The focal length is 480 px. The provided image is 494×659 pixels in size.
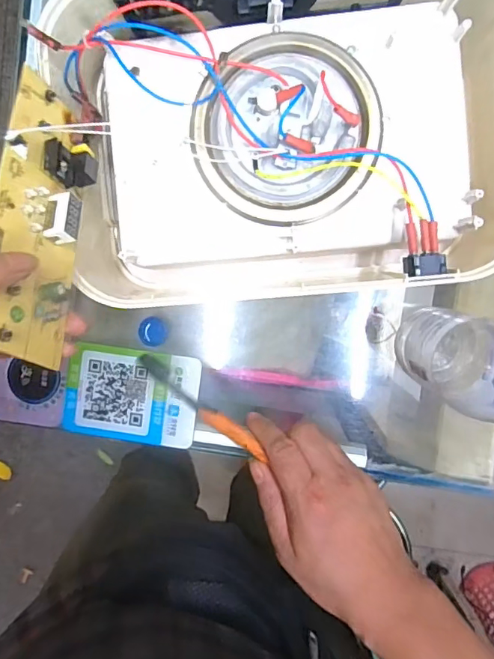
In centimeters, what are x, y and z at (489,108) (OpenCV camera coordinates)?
(18.5, -17.0, 36.7)

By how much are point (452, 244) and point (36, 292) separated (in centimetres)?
33.7

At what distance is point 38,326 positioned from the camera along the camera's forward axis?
0.293m

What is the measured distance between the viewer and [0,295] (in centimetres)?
26.6

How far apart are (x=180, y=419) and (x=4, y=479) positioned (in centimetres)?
138.2

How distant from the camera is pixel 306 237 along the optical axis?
1.271ft

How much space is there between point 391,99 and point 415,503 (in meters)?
1.381

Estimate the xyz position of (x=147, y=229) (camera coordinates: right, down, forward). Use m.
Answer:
(-0.080, -0.081, 0.378)

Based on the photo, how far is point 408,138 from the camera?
36.4 centimetres

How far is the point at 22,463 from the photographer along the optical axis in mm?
1568

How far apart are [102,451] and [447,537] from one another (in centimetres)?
106.1

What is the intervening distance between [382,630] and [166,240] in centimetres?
31.7

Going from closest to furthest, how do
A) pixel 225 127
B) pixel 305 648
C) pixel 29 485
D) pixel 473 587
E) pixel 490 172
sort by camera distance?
pixel 225 127 < pixel 490 172 < pixel 305 648 < pixel 473 587 < pixel 29 485

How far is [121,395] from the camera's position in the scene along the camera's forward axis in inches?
18.32

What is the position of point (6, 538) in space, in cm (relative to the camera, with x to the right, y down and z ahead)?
(-78.7, 67.3, 160.0)

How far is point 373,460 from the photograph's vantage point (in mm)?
477

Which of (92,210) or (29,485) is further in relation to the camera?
(29,485)

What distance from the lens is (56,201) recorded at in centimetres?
31.2

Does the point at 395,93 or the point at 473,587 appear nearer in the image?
the point at 395,93

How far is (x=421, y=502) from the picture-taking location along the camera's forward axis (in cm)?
149.2

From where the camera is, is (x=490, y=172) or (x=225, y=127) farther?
(x=490, y=172)

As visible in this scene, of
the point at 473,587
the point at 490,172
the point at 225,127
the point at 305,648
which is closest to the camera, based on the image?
the point at 225,127

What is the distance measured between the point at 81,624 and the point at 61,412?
17.8 cm
